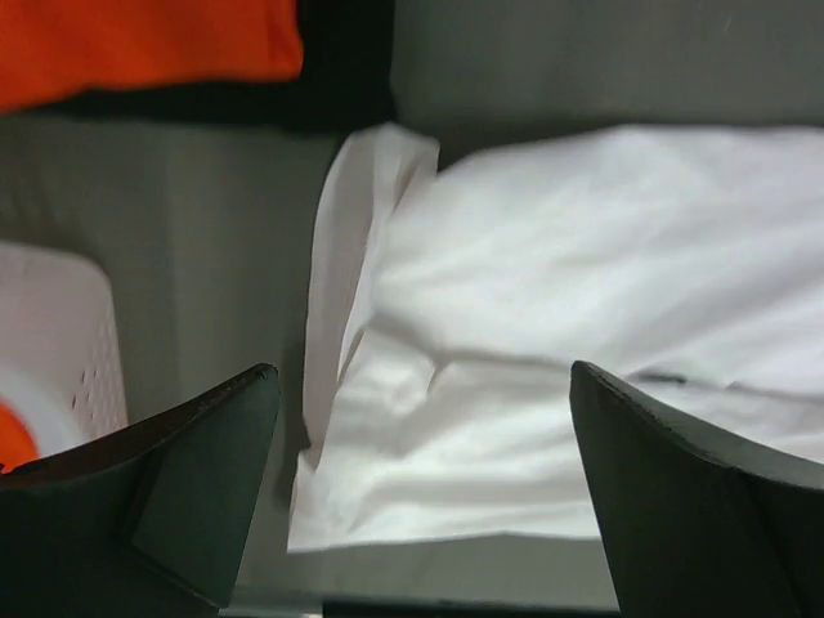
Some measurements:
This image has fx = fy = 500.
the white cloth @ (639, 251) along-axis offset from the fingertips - 9.6 cm
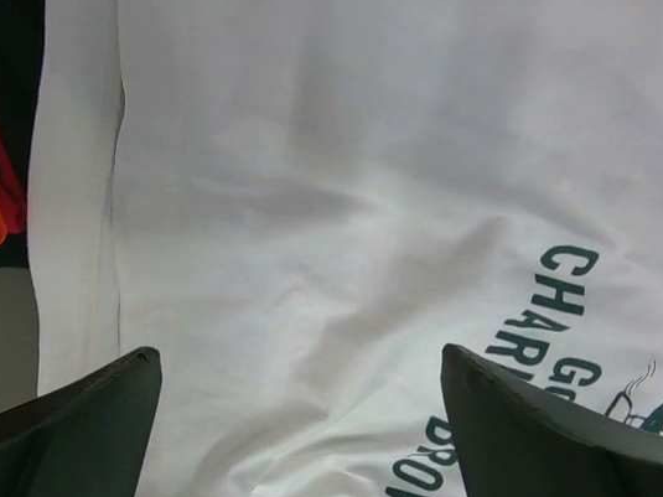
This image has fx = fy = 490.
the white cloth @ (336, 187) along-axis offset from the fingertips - 7.8 cm
